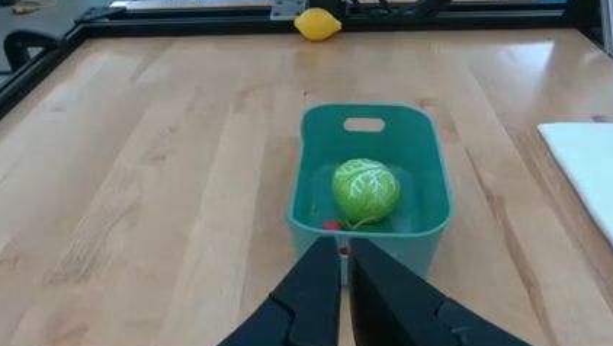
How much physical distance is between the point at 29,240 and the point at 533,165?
413mm

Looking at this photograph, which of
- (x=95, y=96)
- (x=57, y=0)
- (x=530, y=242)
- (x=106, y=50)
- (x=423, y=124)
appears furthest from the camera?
(x=57, y=0)

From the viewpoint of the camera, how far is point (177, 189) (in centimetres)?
39.5

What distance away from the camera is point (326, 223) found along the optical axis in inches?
13.97

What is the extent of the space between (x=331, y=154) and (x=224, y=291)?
154 millimetres

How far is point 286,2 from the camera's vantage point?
2.330 ft

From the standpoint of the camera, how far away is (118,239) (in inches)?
13.76

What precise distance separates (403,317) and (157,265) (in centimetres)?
28.8

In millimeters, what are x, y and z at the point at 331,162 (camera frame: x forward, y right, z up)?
(406, 22, 9)

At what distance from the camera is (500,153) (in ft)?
1.385

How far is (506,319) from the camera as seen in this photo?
28.1 cm

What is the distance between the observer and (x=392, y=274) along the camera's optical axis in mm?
84

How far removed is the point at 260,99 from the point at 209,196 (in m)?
0.171

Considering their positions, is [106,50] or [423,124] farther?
[106,50]

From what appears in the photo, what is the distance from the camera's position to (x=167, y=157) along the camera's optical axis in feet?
1.425

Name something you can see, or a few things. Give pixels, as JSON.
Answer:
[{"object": "tub", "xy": [343, 256]}]

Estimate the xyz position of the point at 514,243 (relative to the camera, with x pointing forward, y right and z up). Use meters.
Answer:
(0.331, 0.147, -0.050)

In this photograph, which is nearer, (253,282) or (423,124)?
(253,282)
